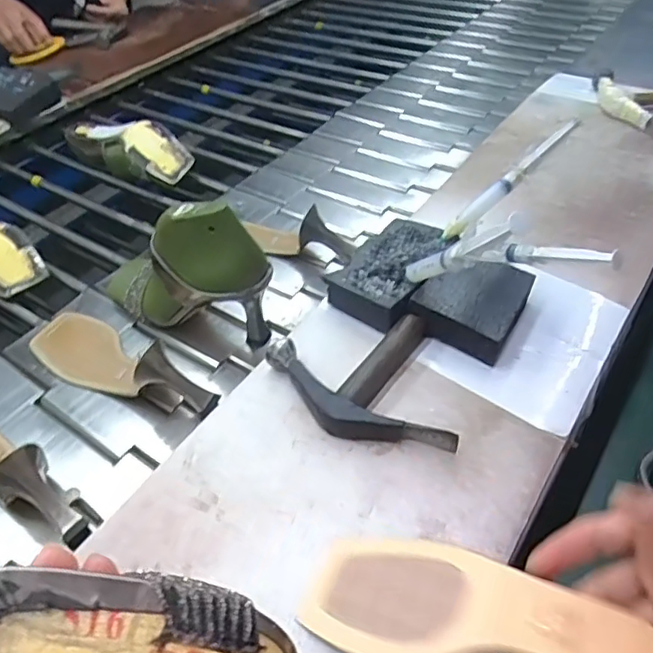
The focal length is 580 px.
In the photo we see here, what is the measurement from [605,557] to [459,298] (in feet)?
0.76

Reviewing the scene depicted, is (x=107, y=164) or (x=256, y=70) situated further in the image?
(x=256, y=70)

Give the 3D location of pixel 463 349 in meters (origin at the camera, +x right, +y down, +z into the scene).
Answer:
(0.120, 0.020, 0.513)

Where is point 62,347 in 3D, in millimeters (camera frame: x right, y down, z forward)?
(-279, 22, 618)

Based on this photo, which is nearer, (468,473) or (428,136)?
(468,473)

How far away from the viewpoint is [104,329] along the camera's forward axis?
25.18 inches

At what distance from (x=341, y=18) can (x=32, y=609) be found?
1484 millimetres

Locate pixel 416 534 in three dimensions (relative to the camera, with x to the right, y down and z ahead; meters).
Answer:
(0.062, 0.142, 0.399)

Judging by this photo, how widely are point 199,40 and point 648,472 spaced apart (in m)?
1.29

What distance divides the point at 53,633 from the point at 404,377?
368 millimetres

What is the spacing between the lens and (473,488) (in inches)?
16.56

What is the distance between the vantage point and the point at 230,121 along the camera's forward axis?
1004 mm

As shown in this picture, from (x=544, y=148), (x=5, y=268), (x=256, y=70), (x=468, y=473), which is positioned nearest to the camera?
(x=468, y=473)

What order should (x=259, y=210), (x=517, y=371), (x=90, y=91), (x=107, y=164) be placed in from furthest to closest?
(x=90, y=91) → (x=107, y=164) → (x=259, y=210) → (x=517, y=371)

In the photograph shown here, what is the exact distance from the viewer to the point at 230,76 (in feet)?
3.82

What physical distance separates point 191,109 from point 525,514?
3.075 feet

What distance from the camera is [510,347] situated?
51.5 cm

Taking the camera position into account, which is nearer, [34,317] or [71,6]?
[34,317]

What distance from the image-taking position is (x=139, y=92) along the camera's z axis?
44.67 inches

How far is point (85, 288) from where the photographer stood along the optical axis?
69.8 centimetres

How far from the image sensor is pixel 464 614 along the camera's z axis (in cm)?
34.1

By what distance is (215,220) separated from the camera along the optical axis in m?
0.52

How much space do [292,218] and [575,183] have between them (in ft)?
1.16
